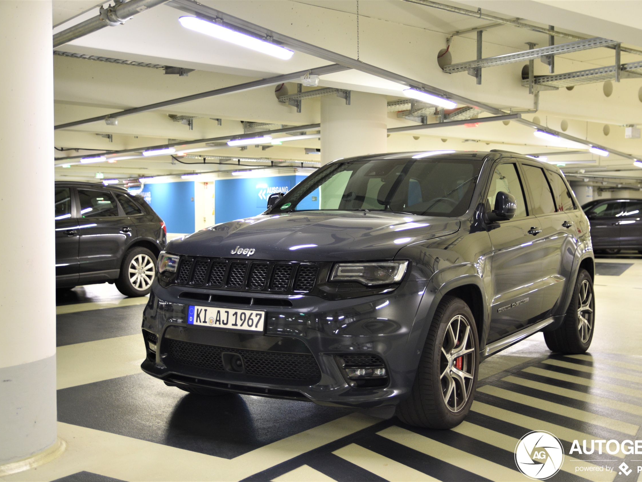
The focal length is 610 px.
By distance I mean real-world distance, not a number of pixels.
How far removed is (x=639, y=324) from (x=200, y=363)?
555 centimetres

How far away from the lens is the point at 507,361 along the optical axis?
16.6ft

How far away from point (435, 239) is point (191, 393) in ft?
6.45

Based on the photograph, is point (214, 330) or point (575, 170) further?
point (575, 170)

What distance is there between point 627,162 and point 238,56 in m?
20.2

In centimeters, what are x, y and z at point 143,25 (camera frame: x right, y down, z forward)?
(-205, -248, 714)

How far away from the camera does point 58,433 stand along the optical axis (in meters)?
3.34

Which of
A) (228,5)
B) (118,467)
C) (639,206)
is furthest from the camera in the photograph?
(639,206)

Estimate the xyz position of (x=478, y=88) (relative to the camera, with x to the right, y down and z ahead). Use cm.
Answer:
(253, -245, 986)

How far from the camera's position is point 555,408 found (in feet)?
12.5

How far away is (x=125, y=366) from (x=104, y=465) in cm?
195

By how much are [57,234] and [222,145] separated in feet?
33.9

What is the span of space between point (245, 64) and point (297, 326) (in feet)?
19.0

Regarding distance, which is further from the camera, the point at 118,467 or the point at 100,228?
the point at 100,228

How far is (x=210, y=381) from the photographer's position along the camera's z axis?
10.1 feet

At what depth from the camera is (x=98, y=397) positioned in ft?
13.1

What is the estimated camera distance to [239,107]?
11664 millimetres

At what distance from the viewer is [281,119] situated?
12342 mm

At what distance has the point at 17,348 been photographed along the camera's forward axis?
2.93m

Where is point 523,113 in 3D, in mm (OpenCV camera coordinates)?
(3726, -2348, 11236)

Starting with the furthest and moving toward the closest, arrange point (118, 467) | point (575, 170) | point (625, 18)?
point (575, 170) → point (625, 18) → point (118, 467)

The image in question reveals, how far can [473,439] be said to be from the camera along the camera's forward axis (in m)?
3.24

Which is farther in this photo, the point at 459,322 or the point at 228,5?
the point at 228,5
